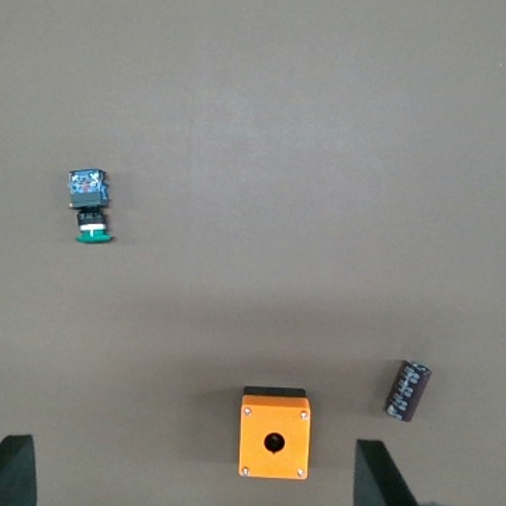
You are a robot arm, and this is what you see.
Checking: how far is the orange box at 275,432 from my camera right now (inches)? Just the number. 22.4
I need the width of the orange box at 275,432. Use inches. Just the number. 2.8
